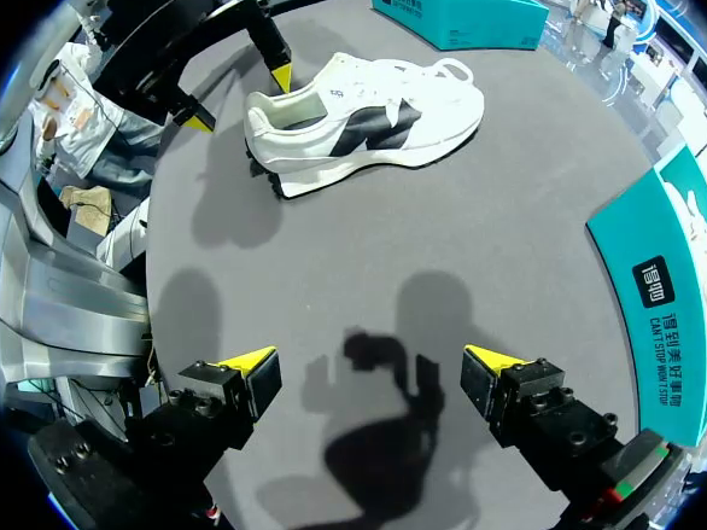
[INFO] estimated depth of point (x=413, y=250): 10in
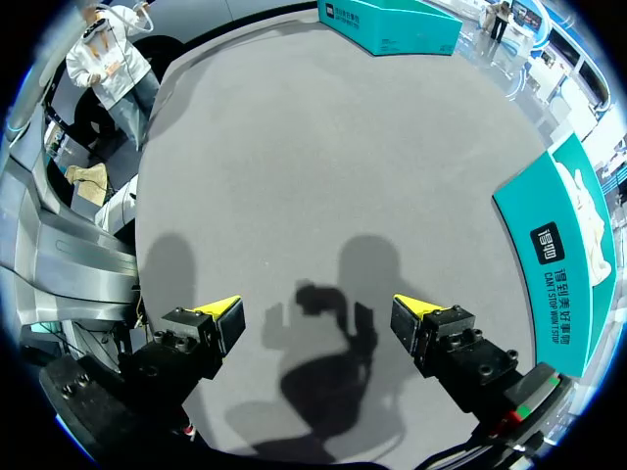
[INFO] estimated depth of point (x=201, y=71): 17in
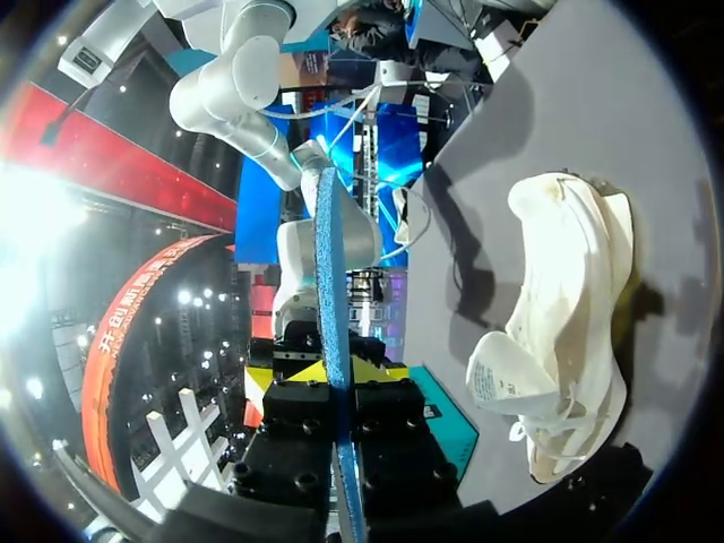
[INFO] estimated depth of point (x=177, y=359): 153in
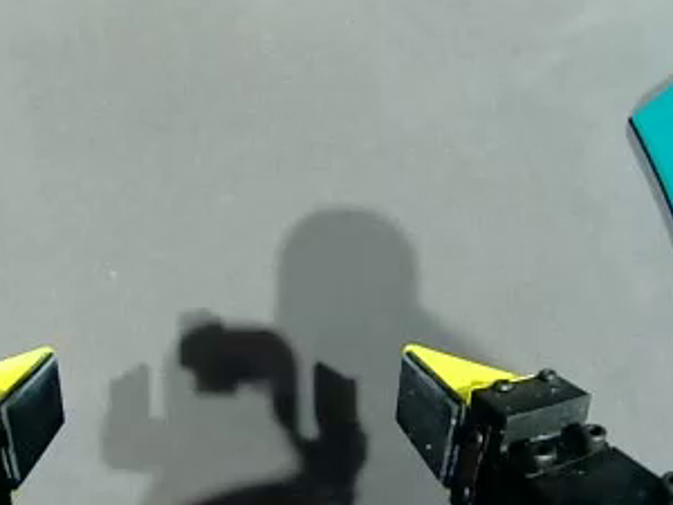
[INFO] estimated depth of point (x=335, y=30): 11in
